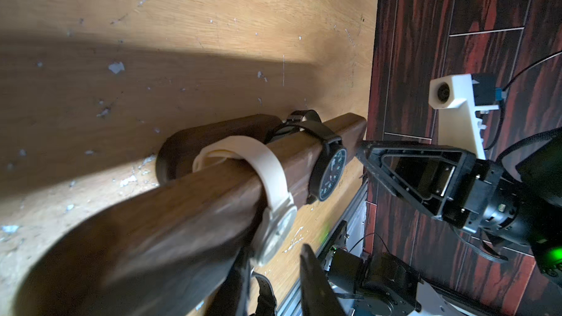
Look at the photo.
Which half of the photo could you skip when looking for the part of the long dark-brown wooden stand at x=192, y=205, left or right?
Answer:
right
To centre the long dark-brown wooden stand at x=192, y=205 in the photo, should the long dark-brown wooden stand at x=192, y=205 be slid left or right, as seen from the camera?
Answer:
right
